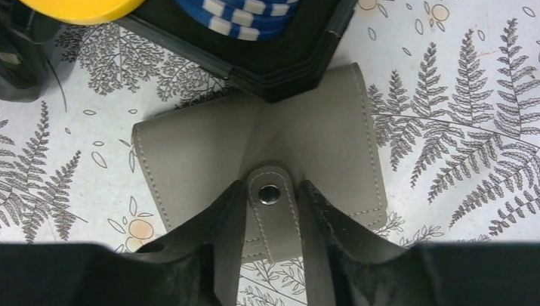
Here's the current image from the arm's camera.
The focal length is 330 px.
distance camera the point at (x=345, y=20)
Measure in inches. approx. 3.9 in
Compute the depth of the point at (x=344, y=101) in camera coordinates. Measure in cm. approx. 14.2 cm
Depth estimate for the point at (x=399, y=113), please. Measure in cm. approx. 15.5 cm
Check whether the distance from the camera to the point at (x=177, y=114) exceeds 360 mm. no
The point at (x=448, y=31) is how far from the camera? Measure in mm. approx. 147 mm
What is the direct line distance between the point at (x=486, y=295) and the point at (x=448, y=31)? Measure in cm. approx. 14.9 cm
